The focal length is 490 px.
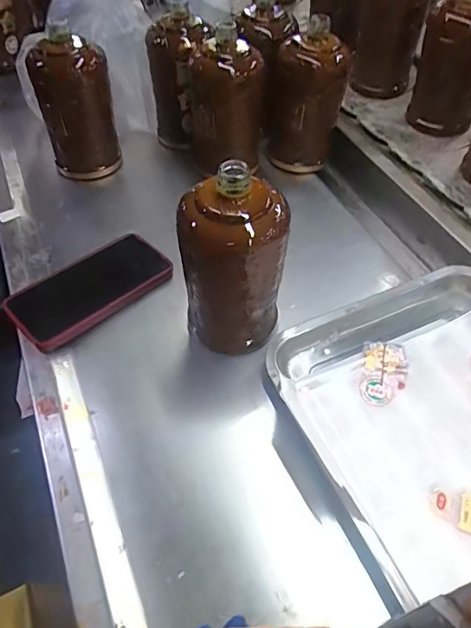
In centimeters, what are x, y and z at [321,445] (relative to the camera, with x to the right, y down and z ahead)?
(7.1, 10.9, 40.3)

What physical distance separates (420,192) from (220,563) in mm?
495

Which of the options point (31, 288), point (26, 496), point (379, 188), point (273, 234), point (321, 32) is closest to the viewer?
point (273, 234)

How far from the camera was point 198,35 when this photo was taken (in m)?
0.63

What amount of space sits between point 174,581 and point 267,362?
19.6cm

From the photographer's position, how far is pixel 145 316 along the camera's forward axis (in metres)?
0.51

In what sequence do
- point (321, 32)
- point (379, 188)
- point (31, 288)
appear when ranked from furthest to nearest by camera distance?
point (379, 188) > point (321, 32) > point (31, 288)

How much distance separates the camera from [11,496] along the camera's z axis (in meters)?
1.10

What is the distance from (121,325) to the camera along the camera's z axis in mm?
501

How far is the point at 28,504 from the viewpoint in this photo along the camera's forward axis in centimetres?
110.2

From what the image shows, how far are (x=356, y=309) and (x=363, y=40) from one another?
18.76 inches

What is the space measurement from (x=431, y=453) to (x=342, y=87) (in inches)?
18.27

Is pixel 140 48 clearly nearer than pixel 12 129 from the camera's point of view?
Yes

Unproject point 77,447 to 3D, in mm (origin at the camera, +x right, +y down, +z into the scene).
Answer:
(-135, 114, 414)

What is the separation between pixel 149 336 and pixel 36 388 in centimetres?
11.8

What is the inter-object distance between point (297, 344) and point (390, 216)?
279 mm

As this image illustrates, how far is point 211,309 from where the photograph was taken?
0.44 m

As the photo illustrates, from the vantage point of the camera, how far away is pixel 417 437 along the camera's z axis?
41.9 centimetres

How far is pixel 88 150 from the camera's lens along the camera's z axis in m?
0.64

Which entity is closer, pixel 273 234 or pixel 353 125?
pixel 273 234

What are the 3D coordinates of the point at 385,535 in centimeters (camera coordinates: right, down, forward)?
(11.3, 16.7, 36.5)

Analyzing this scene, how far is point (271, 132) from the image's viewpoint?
2.309 ft

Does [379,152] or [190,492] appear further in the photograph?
[379,152]
